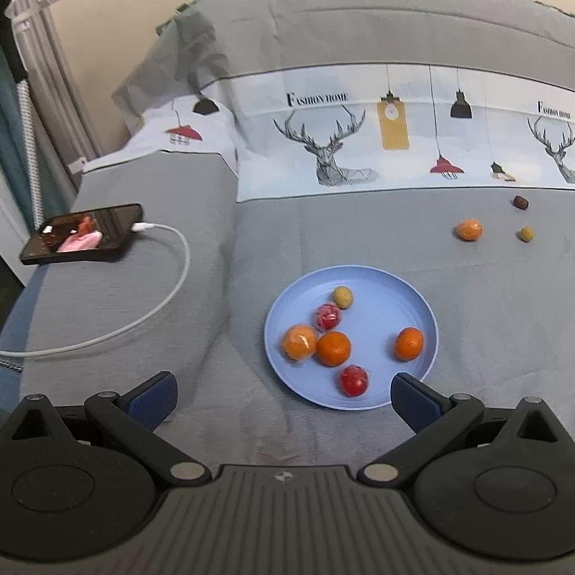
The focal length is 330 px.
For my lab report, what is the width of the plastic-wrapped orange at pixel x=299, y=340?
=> 37 mm
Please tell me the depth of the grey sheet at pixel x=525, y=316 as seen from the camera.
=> 359 mm
